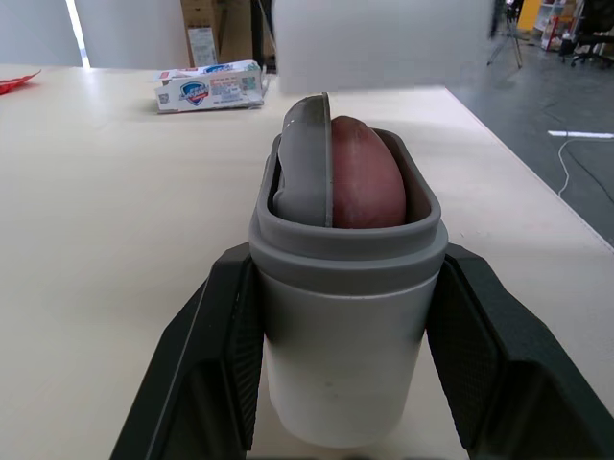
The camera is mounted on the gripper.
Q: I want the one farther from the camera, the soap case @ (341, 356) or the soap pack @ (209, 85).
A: the soap pack
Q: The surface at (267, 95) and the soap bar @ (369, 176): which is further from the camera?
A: the surface at (267, 95)
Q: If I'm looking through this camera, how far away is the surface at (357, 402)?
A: about 9 centimeters
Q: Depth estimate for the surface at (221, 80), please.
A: about 39 centimeters
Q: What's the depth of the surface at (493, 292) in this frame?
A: about 7 centimeters
